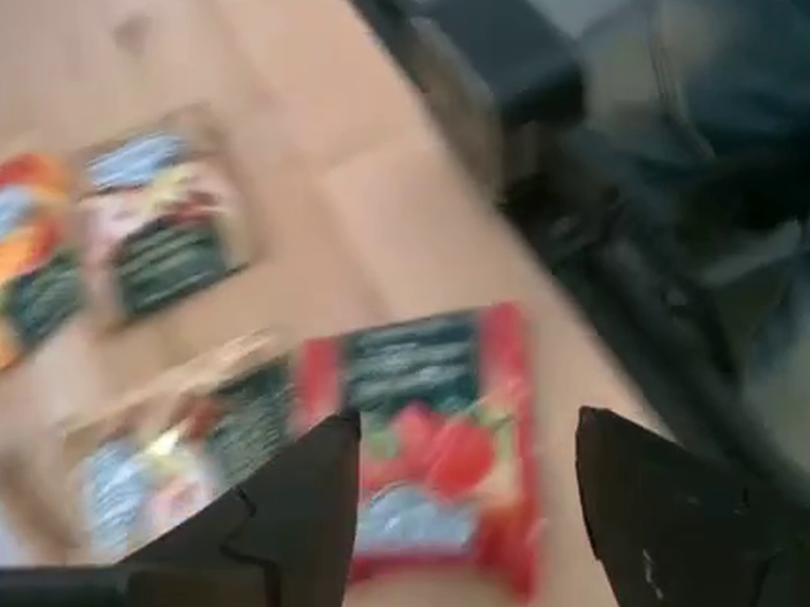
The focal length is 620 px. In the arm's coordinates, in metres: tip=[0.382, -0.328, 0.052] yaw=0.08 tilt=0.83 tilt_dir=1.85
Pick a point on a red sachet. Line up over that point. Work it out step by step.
Red sachet: pixel (429, 437)
Where the gripper would land: (489, 482)
Offset right in the picture ≈ -0.015 m
Offset up in the picture ≈ 0.012 m
Picture right, in the arm's axes = (cos(yaw), sin(yaw)) = (cos(0.08), sin(0.08)) = (0.997, 0.080)
Picture up, in the arm's axes = (-sin(yaw), cos(yaw)) = (-0.080, 0.997)
Move = offset right × picture right + offset up × picture up = -0.015 × (0.997, 0.080) + 0.012 × (-0.080, 0.997) = (-0.016, 0.011) m
New position = tip + move = (0.382, -0.328) + (-0.016, 0.011) = (0.366, -0.317) m
Distance to move = √((-0.016)² + 0.011²) = 0.019 m
Lined up to begin with (within 0.02 m)? 0.019 < 0.02, so yes
